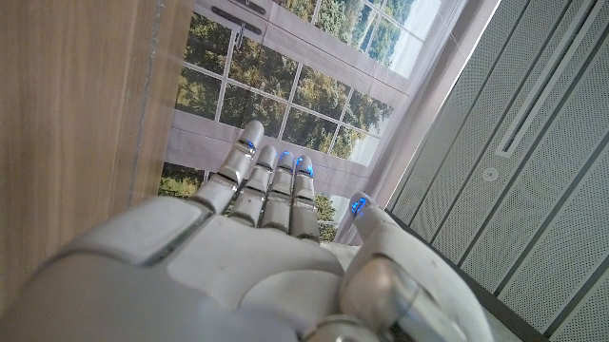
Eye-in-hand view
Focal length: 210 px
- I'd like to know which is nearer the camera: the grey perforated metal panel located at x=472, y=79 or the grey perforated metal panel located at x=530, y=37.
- The grey perforated metal panel located at x=530, y=37, I think.
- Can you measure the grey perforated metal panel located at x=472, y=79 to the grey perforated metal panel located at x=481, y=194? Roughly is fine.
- Close to 71 cm.
